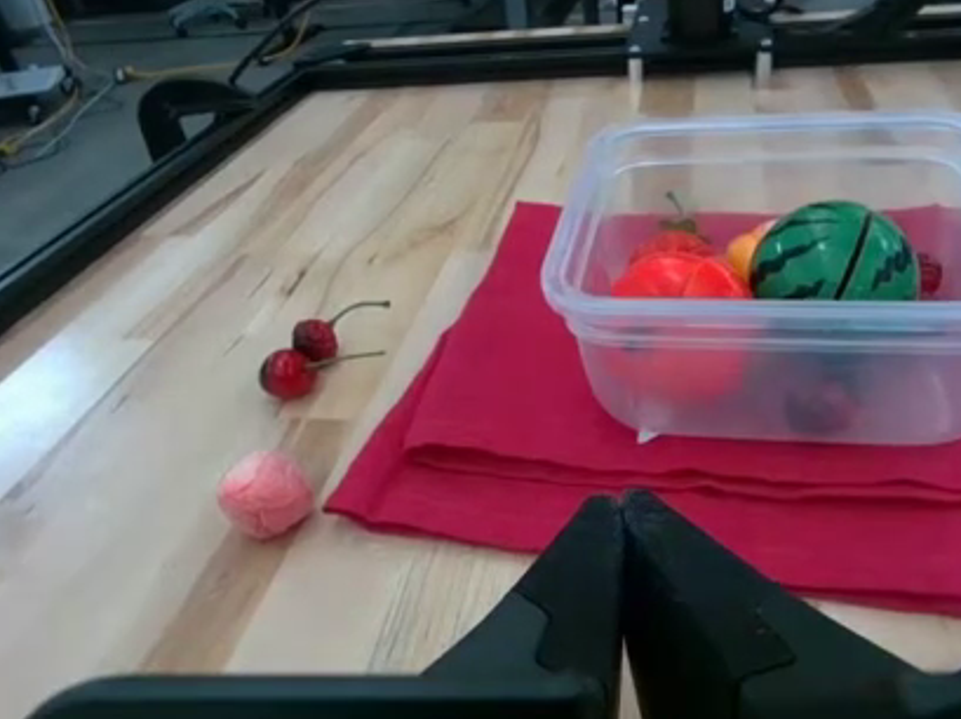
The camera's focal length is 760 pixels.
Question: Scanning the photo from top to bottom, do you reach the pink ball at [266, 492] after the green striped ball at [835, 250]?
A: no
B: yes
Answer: B

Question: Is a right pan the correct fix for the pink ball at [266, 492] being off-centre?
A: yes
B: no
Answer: B

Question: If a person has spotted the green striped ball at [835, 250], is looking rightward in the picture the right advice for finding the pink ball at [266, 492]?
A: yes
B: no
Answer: B

